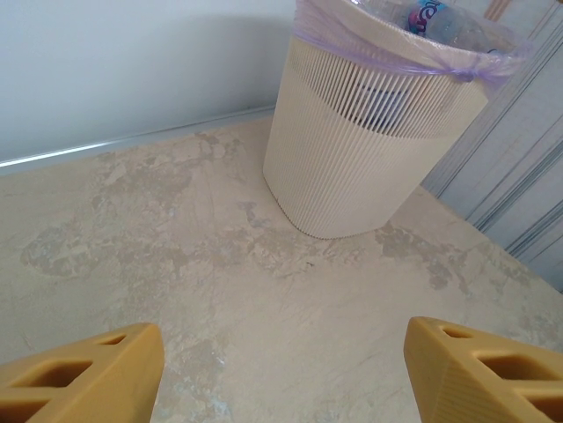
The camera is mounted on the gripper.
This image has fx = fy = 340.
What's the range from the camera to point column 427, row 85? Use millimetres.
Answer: 335 mm
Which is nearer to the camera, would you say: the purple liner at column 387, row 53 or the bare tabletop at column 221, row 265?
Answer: The purple liner
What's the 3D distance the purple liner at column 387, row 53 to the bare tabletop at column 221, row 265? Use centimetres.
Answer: 30.4 cm
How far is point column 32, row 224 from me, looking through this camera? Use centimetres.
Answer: 40.8 cm
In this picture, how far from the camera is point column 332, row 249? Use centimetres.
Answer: 51.3 cm
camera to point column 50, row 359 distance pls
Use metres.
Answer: 0.071 m
